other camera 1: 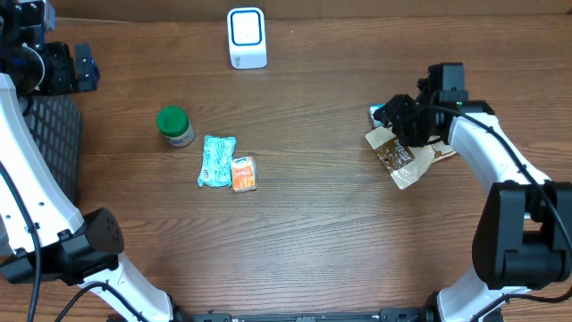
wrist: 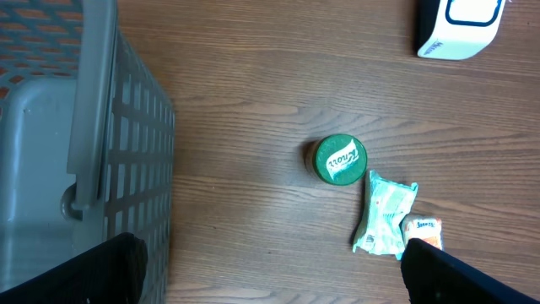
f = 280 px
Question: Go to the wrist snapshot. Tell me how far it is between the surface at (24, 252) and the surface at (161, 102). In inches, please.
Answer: approximately 11.8 inches

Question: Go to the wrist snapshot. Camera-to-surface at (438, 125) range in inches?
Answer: approximately 17.0 inches

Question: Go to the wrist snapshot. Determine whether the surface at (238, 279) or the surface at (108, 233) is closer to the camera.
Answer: the surface at (108, 233)

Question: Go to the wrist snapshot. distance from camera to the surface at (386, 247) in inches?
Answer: approximately 15.7 inches

